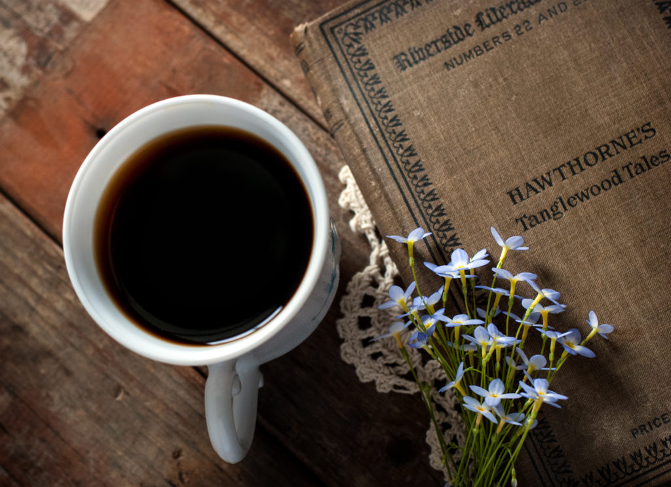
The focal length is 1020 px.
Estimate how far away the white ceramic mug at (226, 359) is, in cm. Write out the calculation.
Edge pixels: (108, 131), (303, 342)
Actual span ≈ 8.3 cm
Apparent span = sqrt((303 - 108)^2 + (342 - 131)^2) = 287 px
Depth = focal length * actual span / apparent span = 1020 * 8.3 / 287 = 29.5 cm
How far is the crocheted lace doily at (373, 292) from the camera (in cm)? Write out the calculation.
Edge pixels: (340, 167), (462, 442)
Actual span ≈ 10.6 cm
Apparent span = sqrt((462 - 340)^2 + (442 - 167)^2) = 301 px
Depth = focal length * actual span / apparent span = 1020 * 10.6 / 301 = 35.9 cm
